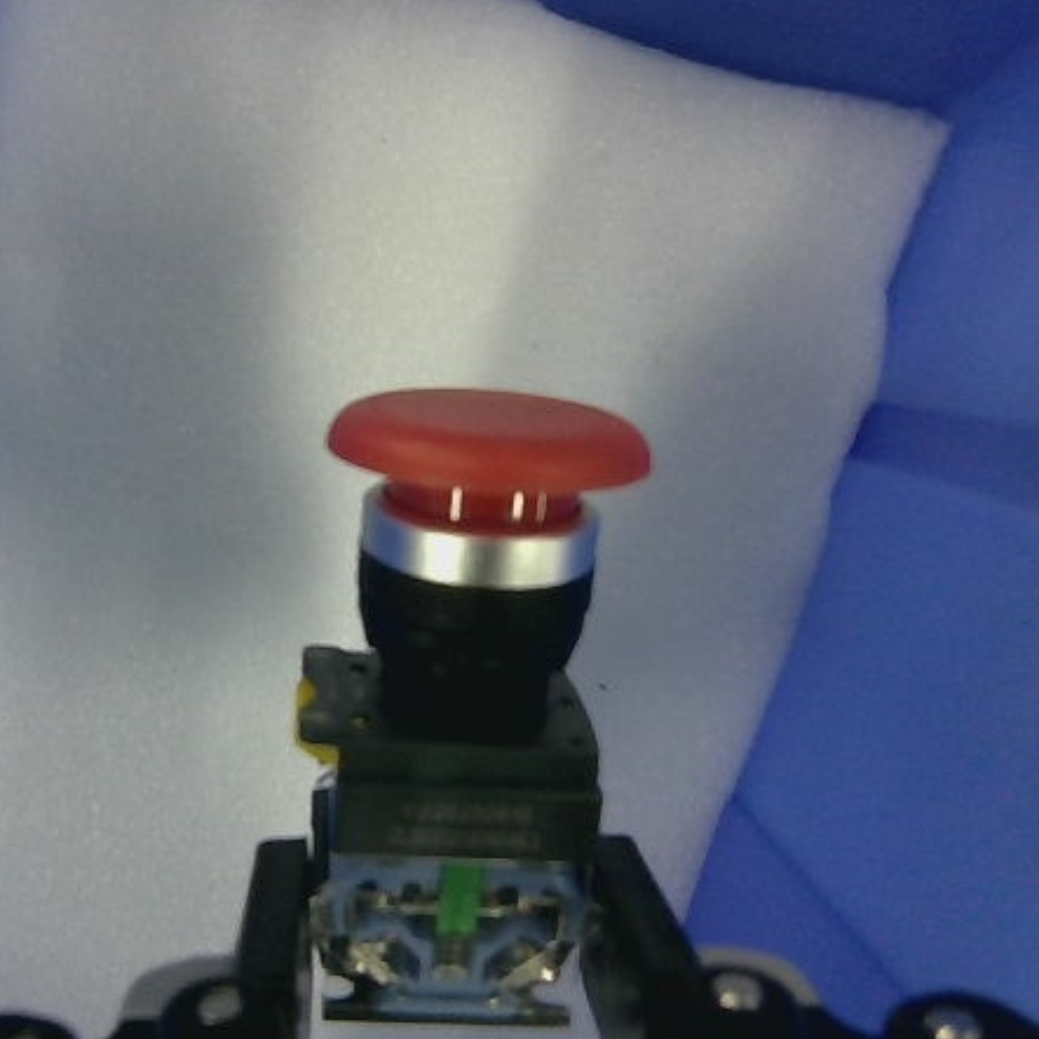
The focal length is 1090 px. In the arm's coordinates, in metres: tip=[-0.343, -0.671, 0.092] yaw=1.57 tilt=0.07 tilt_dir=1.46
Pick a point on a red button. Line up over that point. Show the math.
Red button: at (470, 460)
Where the gripper would land: (443, 901)
Error right in the image ~ 0.001 m
Error up in the image ~ 0.066 m
Image right, in the arm's axes = (cos(yaw), sin(yaw)) = (cos(1.57), sin(1.57)) = (0.001, 1.000)
Image up, in the arm's axes = (-sin(yaw), cos(yaw)) = (-1.000, 0.001)
Move = error right * image right + error up * image up = 0.001 * (0.001, 1.000) + 0.066 * (-1.000, 0.001) = (-0.066, 0.001) m
New position = tip + move = (-0.343, -0.671) + (-0.066, 0.001) = (-0.409, -0.670) m
Length of the move = sqrt((-0.066)**2 + 0.001**2) = 0.066 m
Lined up already (within 0.02 m)? 0.066 >= 0.02, so no
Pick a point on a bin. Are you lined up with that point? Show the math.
Bin: at (913, 838)
Where the gripper would land: (443, 901)
Error right in the image ~ 0.076 m
Error up in the image ~ 0.002 m
Image right, in the arm's axes = (cos(yaw), sin(yaw)) = (cos(1.57), sin(1.57)) = (0.001, 1.000)
Image up, in the arm's axes = (-sin(yaw), cos(yaw)) = (-1.000, 0.001)
Move = error right * image right + error up * image up = 0.076 * (0.001, 1.000) + 0.002 * (-1.000, 0.001) = (-0.002, 0.076) m
New position = tip + move = (-0.343, -0.671) + (-0.002, 0.076) = (-0.345, -0.595) m
Length of the move = sqrt((-0.002)**2 + 0.076**2) = 0.076 m
Lined up (within 0.02 m)? 0.076 >= 0.02, so no
